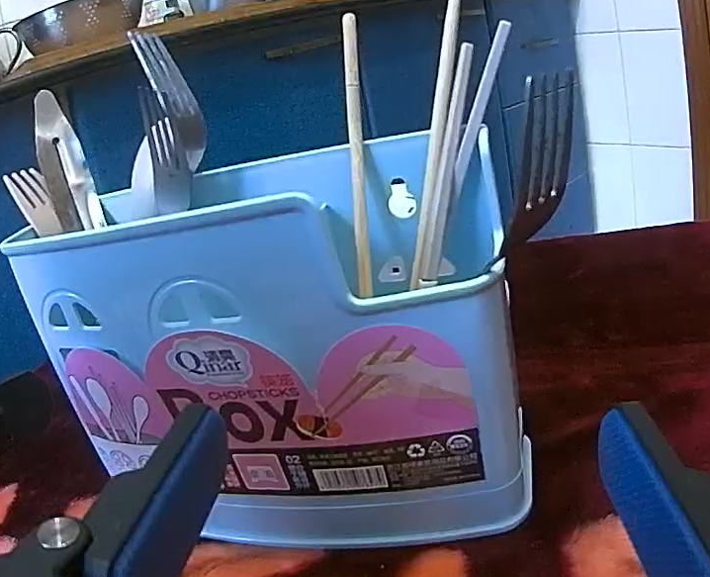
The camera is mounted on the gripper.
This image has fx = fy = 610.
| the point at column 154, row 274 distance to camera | 19.1 centimeters |
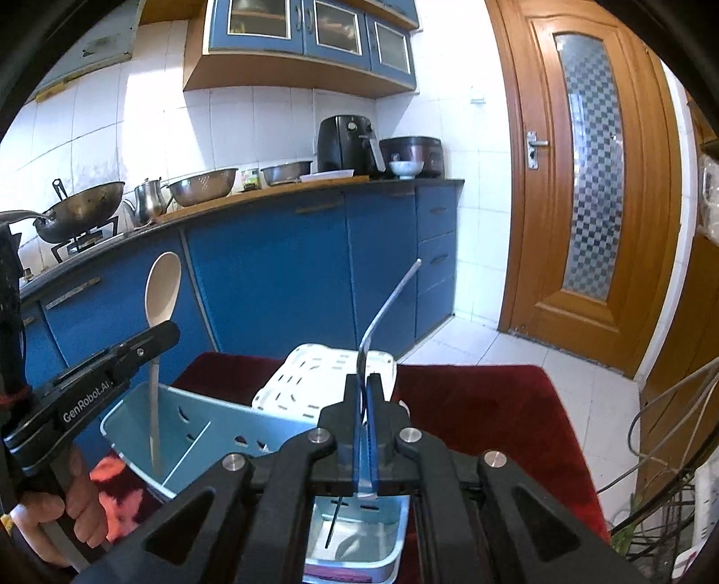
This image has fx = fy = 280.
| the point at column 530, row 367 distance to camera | 33.6 centimeters |
